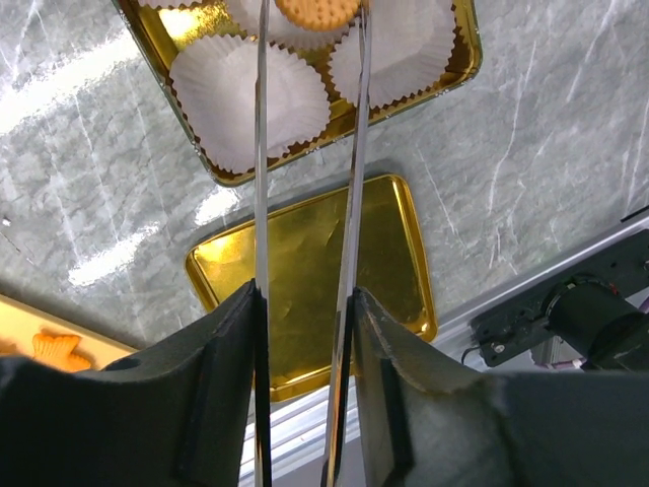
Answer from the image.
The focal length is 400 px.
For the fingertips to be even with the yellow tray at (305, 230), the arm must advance 12.2 cm.
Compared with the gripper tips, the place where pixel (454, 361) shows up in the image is lower.
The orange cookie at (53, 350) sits 29.2 cm from the camera.
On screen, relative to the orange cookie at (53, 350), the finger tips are higher.
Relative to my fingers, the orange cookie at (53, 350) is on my left.
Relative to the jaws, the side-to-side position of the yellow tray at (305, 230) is 0.9 cm to the left.
